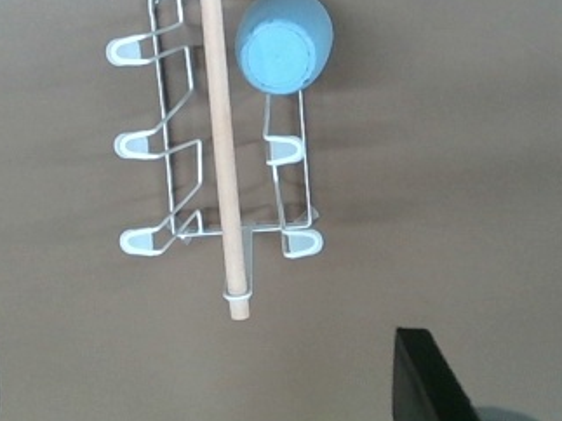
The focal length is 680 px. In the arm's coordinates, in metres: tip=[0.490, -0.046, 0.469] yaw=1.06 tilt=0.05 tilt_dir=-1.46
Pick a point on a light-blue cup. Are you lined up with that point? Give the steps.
Light-blue cup: pixel (284, 40)
Where the gripper would land: (246, 121)
Error right in the picture ≈ 0.032 m
Error up in the picture ≈ 0.076 m
Picture right, in the arm's axes = (cos(yaw), sin(yaw)) = (cos(1.06), sin(1.06)) = (0.489, 0.872)
Picture up, in the arm's axes = (-sin(yaw), cos(yaw)) = (-0.872, 0.489)
Move = error right * picture right + error up * picture up = 0.032 * (0.489, 0.872) + 0.076 * (-0.872, 0.489) = (-0.051, 0.065) m
New position = tip + move = (0.490, -0.046) + (-0.051, 0.065) = (0.439, 0.019) m
Length of the move = sqrt((-0.051)^2 + 0.065^2) = 0.083 m
Lined up (within 0.02 m)? 0.083 >= 0.02, so no
